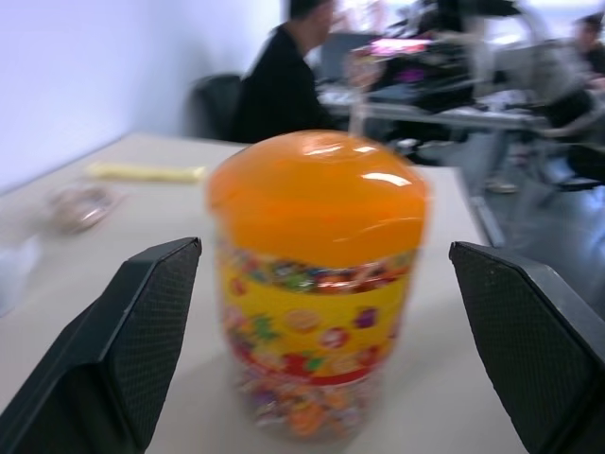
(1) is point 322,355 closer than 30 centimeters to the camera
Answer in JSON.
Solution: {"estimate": true}
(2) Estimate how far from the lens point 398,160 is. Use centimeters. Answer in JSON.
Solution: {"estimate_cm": 20}
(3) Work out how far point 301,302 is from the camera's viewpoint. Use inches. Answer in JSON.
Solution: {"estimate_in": 7}
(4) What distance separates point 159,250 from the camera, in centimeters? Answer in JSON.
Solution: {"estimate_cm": 9}
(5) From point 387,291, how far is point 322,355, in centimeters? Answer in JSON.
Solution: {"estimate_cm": 4}
